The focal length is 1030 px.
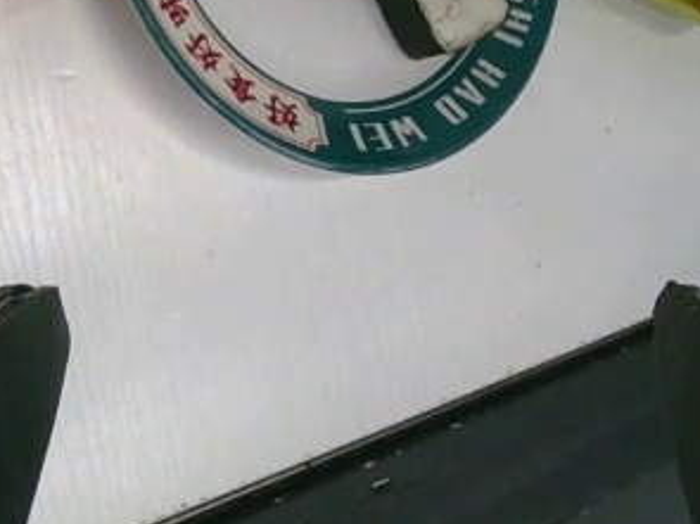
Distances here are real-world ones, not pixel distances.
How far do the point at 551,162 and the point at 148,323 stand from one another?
196 millimetres

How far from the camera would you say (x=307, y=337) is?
1.249ft

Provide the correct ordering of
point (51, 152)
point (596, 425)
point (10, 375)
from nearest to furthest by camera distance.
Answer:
point (10, 375) < point (51, 152) < point (596, 425)

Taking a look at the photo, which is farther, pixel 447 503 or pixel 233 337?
pixel 447 503

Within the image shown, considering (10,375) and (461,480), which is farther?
(461,480)

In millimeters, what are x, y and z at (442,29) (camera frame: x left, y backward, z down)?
(-34, -375, -86)

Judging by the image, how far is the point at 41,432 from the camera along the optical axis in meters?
0.145

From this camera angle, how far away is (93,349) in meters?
0.335

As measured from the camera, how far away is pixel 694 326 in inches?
5.24

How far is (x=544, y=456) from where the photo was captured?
1.478 ft

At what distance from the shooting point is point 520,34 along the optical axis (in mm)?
406

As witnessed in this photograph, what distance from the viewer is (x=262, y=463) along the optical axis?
1.223 feet

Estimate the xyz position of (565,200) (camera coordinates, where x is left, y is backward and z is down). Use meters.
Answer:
(-0.095, -0.453, -0.028)

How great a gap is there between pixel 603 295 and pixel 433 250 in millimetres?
102

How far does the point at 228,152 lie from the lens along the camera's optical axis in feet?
1.178

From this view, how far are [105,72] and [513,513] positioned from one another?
24.9 centimetres

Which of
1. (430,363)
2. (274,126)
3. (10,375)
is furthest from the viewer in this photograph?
(430,363)

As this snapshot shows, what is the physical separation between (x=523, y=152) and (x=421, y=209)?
0.060m

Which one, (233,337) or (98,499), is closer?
(98,499)

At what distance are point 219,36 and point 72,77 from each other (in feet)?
0.169

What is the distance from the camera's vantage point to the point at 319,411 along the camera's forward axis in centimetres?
38.5

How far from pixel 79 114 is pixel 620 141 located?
10.07 inches

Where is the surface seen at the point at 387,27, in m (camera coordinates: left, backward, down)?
(-0.015, -0.389, -0.090)
